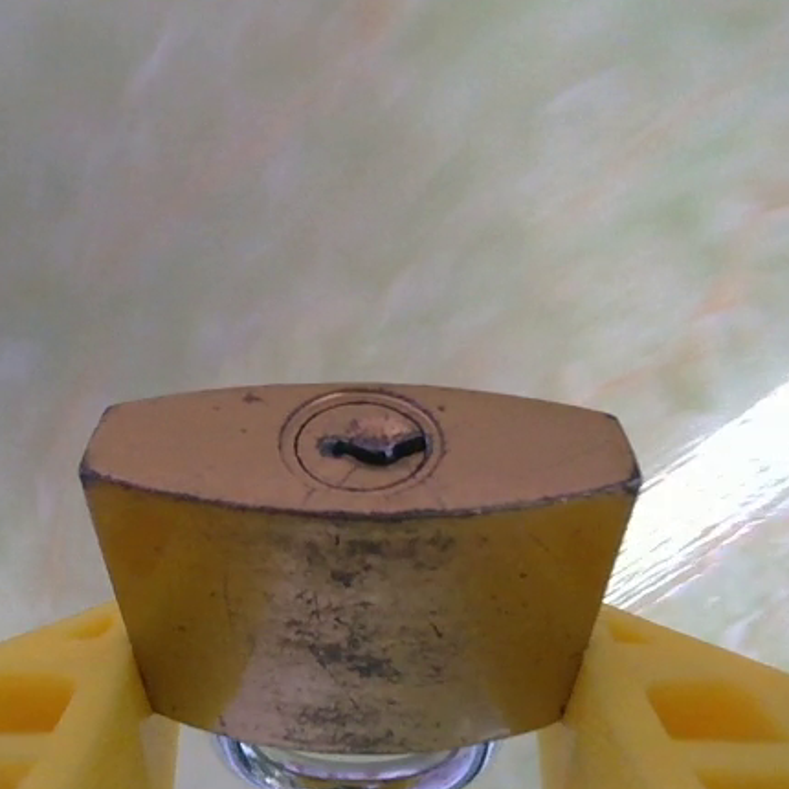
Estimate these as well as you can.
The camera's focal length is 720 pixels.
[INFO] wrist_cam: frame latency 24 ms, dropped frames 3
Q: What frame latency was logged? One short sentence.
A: The logged frame latency was 24 ms.
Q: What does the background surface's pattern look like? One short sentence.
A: It has a marbled pattern of pale green with soft orange streaks.
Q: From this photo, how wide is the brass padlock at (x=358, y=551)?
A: 1.8 inches
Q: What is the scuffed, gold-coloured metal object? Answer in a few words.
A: A brass padlock.
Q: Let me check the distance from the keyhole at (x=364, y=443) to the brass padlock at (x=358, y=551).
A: 0.4 inches
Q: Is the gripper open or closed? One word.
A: Open
